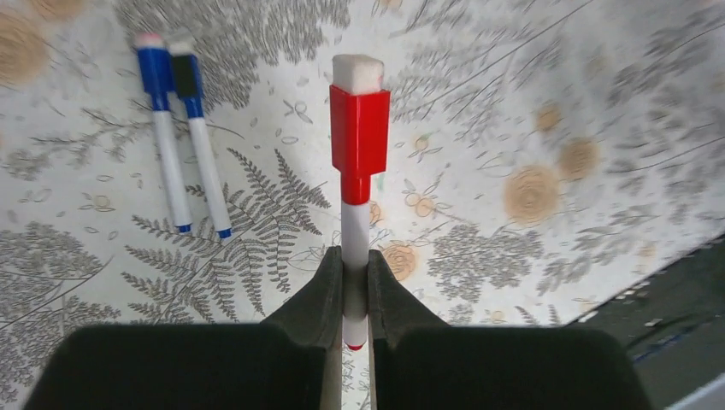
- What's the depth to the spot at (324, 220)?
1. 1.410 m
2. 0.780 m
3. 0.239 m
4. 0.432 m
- 3.
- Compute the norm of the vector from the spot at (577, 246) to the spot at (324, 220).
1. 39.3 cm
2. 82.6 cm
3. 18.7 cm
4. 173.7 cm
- 3.
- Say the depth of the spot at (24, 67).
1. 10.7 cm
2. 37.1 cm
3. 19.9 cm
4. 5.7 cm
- 3.
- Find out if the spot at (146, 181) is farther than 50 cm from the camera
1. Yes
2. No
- 2.
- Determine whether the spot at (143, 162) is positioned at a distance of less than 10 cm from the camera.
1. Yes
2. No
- 2.
